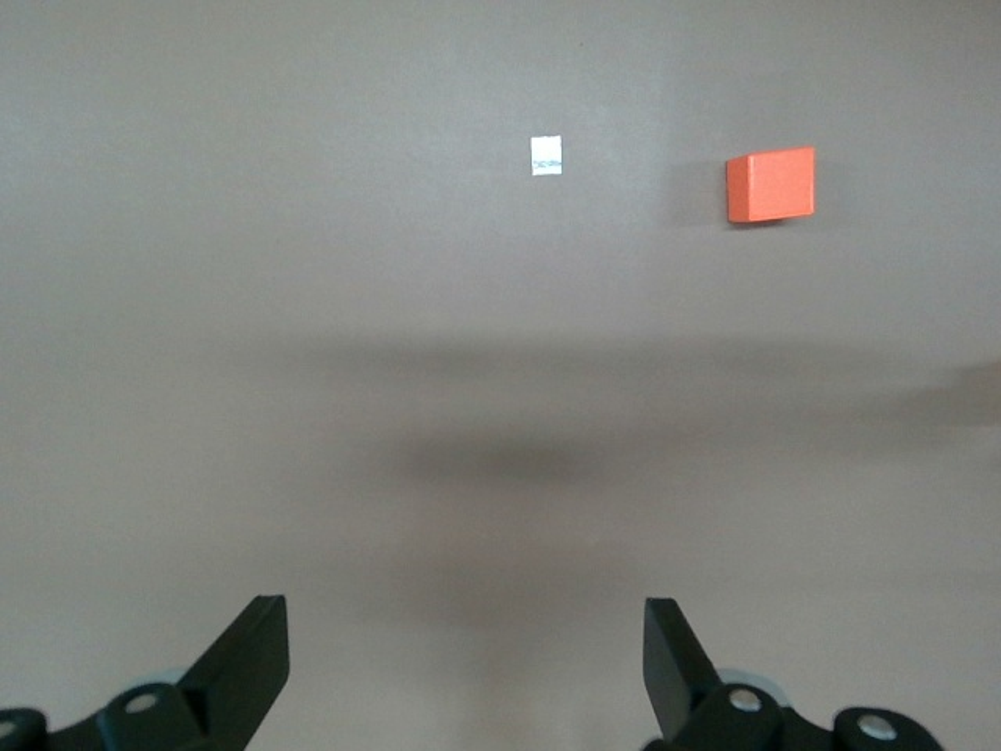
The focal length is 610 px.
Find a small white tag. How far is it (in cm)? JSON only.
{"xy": [546, 154], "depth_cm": 48.5}
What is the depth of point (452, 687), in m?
0.618
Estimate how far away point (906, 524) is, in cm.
56.8
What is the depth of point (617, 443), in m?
0.549
